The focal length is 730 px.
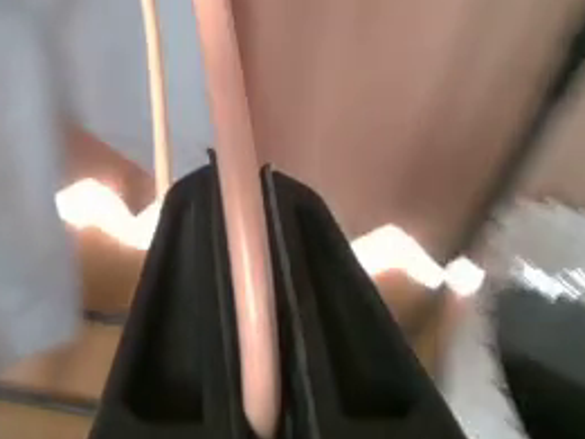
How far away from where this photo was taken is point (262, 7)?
840mm

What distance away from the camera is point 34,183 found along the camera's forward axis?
680 mm

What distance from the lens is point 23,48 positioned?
1.872 ft

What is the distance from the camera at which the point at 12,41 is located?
0.56 meters

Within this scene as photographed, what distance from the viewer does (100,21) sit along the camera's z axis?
1.997 ft

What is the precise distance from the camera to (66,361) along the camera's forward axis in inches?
43.18

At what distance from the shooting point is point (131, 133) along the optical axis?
745 millimetres

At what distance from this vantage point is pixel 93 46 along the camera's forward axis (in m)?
0.62
